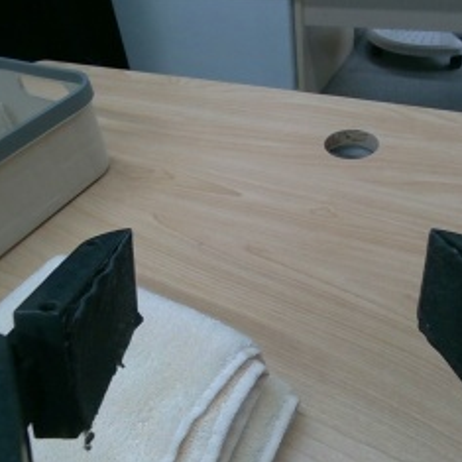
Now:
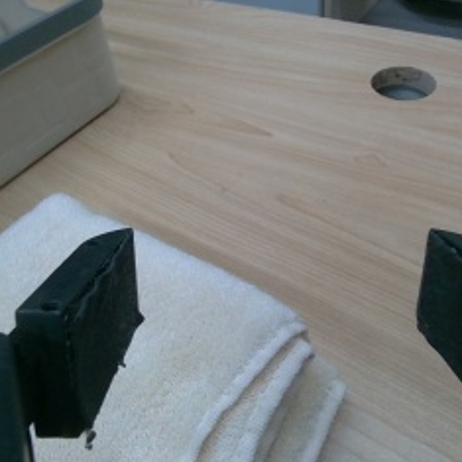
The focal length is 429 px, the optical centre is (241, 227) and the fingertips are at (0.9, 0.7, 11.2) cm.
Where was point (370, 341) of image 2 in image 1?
[322, 363]
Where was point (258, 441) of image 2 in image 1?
[222, 440]
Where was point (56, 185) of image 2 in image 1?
[56, 247]
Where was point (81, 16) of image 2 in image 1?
[77, 105]
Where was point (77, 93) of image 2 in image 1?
[73, 167]
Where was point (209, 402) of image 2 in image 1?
[184, 413]
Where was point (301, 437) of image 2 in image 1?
[261, 441]
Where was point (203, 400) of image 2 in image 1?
[179, 412]
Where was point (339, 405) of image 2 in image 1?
[292, 415]
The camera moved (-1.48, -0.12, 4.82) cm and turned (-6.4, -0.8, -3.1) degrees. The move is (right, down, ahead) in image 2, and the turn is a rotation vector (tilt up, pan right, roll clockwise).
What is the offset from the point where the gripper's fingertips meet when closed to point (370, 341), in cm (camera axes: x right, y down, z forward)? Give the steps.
Same point in image 1: (322, 363)
Lens distortion: small
Without the rotation = (322, 363) rotated by (6.4, 0.8, 3.1) degrees = (320, 316)
Shift in x = 320 - 370 = -50 px
Pixels from centre = 320 - 241 = 79 px
Depth = (focal length × move right - pixels from centre × move ahead) / shift = (429 × (-1.48) - 79 × 4.82) / (-50) = (-634.92 - 380.78) / (-50) = -1015.7 / (-50) = 20.3 cm
Right of the camera = (x - centre x) × depth / focal length = (370 - 241) × 20.3 / 429 = 6.1 cm
Down from the camera = (y - centre y) × depth / focal length = (341 - 227) × 20.3 / 429 = 5.4 cm
Offset = (right, down, depth) - fingertips = (6.1, 5.4, 20.3) - (0.9, 0.7, 11.2) = (5.2, 4.7, 9.1) cm
Between the fingers? no
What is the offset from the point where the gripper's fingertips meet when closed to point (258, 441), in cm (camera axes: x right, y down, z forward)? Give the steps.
Same point in image 1: (222, 440)
Lens distortion: small
Without the rotation = (222, 440) rotated by (6.4, 0.8, 3.1) degrees = (219, 382)
Shift in y = 382 - 441 = -59 px
Pixels from centre = 382 - 227 = 155 px
Depth = (focal length × move down - pixels from centre × move ahead) / shift = (429 × (-0.12) - 155 × 4.82) / (-59) = (-51.48 - 747.1) / (-59) = -798.58 / (-59) = 13.5 cm
Right of the camera = (x - centre x) × depth / focal length = (258 - 241) × 13.5 / 429 = 0.5 cm
Down from the camera = (y - centre y) × depth / focal length = (441 - 227) × 13.5 / 429 = 6.7 cm
Offset = (right, down, depth) - fingertips = (0.5, 6.7, 13.5) - (0.9, 0.7, 11.2) = (-0.4, 6.0, 2.3) cm
Between the fingers? no
